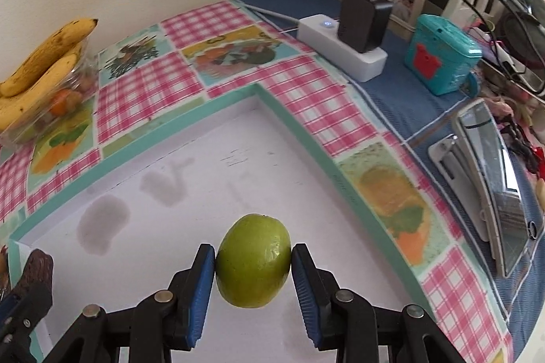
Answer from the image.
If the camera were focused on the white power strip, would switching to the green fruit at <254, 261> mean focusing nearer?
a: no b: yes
b
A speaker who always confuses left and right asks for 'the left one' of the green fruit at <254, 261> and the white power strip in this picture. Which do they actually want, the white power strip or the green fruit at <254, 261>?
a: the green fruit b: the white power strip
b
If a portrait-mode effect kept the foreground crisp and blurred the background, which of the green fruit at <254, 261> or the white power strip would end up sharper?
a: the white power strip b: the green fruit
b
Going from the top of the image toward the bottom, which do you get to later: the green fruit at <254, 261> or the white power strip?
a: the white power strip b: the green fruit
b
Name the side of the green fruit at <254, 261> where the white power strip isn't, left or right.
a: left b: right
a
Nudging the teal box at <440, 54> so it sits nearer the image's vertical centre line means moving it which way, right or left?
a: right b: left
b
